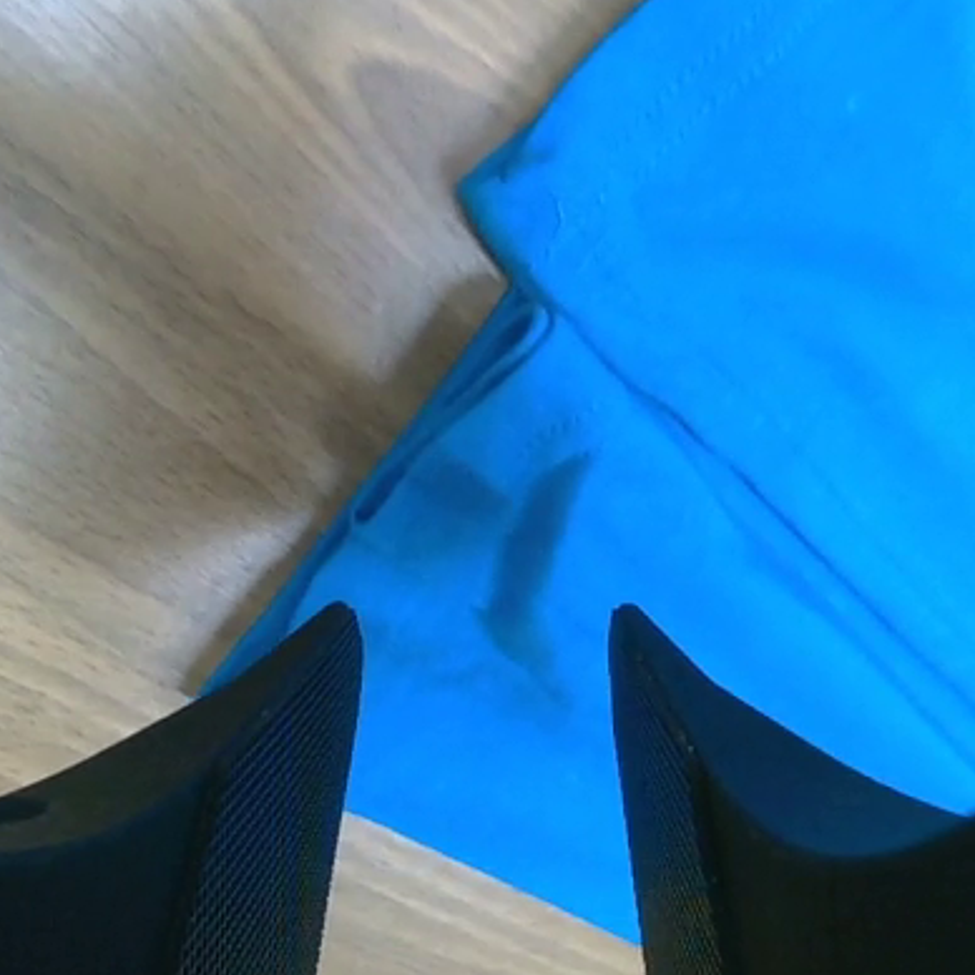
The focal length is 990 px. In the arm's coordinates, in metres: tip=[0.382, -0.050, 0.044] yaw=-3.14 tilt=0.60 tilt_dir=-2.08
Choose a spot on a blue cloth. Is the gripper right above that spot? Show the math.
Blue cloth: pixel (868, 370)
Where the gripper would land: (443, 557)
Error right in the picture ~ 0.087 m
Error up in the picture ~ 0.025 m
Picture right, in the arm's axes = (cos(yaw), sin(yaw)) = (cos(-3.14), sin(-3.14)) = (-1.000, -0.002)
Picture up, in the arm's axes = (-sin(yaw), cos(yaw)) = (0.002, -1.000)
Move = error right * picture right + error up * picture up = 0.087 * (-1.000, -0.002) + 0.025 * (0.002, -1.000) = (-0.087, -0.025) m
Goal = tip + move = (0.382, -0.050) + (-0.087, -0.025) = (0.295, -0.075) m
Length of the move = sqrt((-0.087)**2 + (-0.025)**2) = 0.091 m
Lined up (within 0.02 m)? 0.091 >= 0.02, so no
